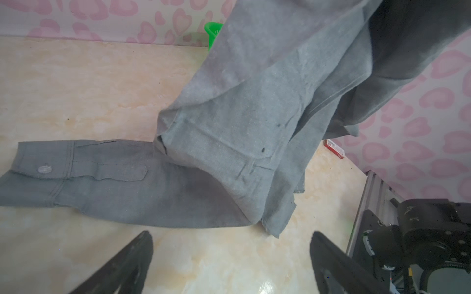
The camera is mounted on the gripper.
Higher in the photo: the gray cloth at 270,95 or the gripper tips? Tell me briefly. In the photo, the gray cloth at 270,95 appears higher than the gripper tips.
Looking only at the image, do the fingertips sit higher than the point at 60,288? Yes.
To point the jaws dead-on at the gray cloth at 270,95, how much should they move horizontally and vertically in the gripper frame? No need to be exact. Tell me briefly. Move 4 cm to the right and 6 cm up.
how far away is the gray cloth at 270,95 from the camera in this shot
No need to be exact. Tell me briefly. I'd say 14 cm.
